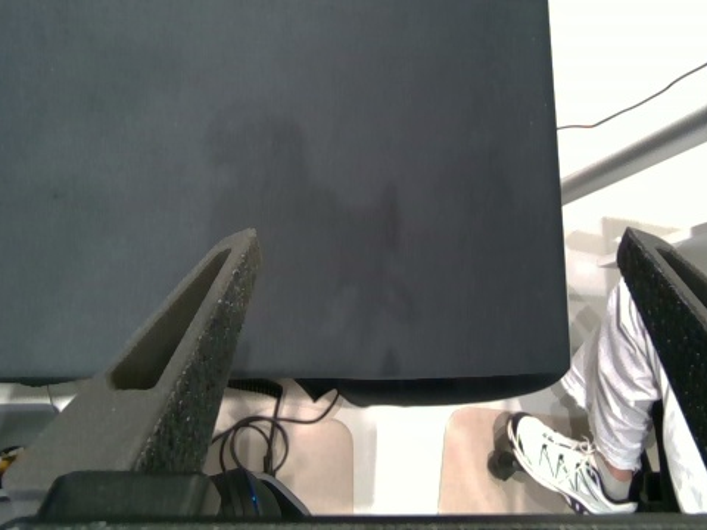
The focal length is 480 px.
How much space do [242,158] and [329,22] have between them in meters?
0.128

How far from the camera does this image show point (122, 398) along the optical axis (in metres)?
0.078

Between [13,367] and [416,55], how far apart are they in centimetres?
33.9

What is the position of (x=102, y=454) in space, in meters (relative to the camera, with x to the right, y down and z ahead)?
(-0.034, 0.026, 0.068)

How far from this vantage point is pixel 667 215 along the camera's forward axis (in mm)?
1333

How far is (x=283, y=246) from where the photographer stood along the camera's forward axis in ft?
1.071

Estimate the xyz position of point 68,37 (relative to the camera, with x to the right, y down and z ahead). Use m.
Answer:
(-0.179, -0.144, 0.317)

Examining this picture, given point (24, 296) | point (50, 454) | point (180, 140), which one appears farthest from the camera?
point (180, 140)

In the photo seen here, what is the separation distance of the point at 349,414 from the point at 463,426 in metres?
0.253

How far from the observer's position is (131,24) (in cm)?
32.8

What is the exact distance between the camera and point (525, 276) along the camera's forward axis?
365mm

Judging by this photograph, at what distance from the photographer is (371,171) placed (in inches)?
13.78

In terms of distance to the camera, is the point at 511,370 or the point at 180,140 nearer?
the point at 180,140

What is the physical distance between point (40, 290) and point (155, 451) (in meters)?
0.265

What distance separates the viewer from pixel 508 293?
359 mm

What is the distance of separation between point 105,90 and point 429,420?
880 millimetres

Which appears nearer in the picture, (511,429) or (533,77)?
(533,77)

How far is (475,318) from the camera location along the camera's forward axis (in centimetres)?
34.9

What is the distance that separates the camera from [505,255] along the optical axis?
364 mm

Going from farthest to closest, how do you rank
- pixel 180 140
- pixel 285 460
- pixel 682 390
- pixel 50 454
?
1. pixel 285 460
2. pixel 180 140
3. pixel 682 390
4. pixel 50 454

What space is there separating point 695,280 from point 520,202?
29.0 centimetres

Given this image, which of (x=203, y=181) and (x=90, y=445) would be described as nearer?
(x=90, y=445)

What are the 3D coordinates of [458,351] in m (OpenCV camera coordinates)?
(0.077, 0.062, 0.342)
